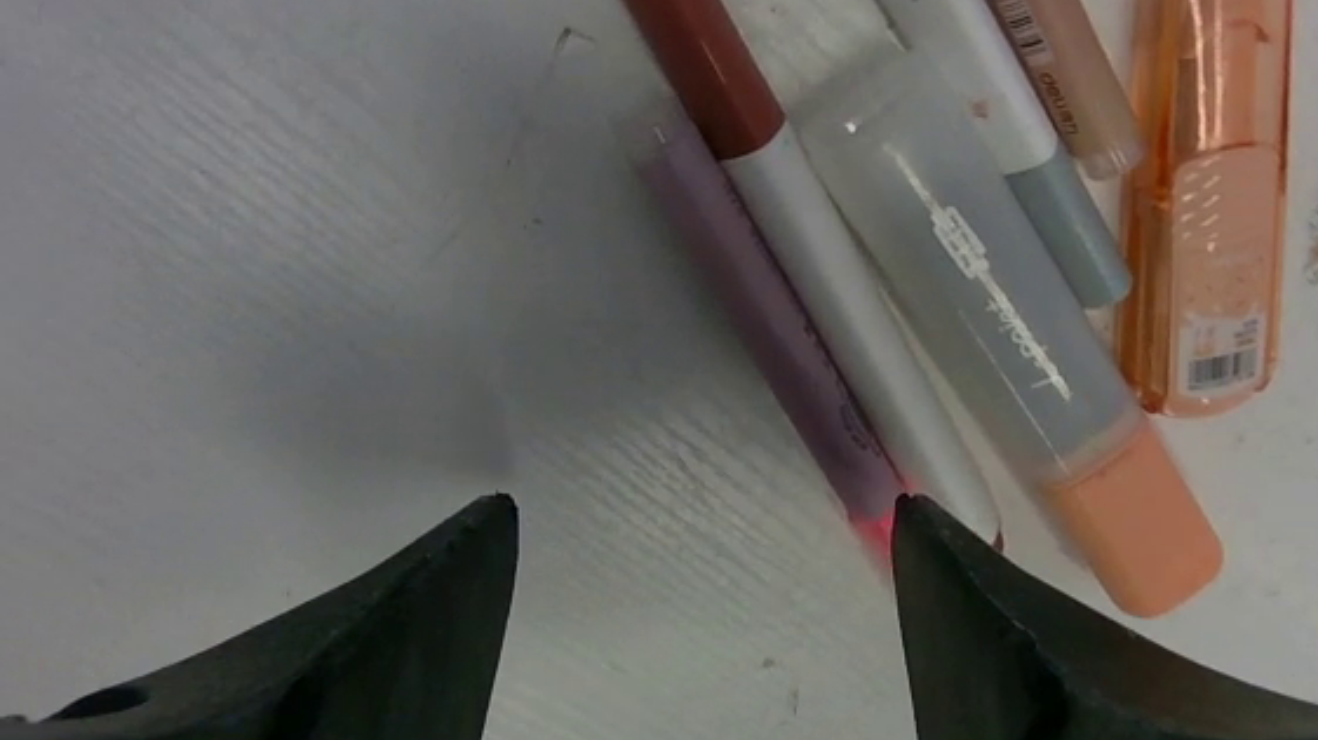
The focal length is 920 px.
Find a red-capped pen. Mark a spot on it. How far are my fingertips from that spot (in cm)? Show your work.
Where the fingertips would meet: at (715, 515), depth ≈ 14.8 cm
Red-capped pen: at (698, 41), depth ≈ 12.7 cm
Ahead = object depth − fingertip depth = 12.7 − 14.8 = -2.1 cm
Right of the fingertips ≈ -0.1 cm
Down from the fingertips ≈ -6.9 cm
Distance = √(ahead² + right² + down²) = √((-2.1)² + (-0.1)² + (-6.9)²) = 7.2 cm
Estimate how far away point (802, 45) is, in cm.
13.6
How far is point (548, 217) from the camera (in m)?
0.141
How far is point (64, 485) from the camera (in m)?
0.144
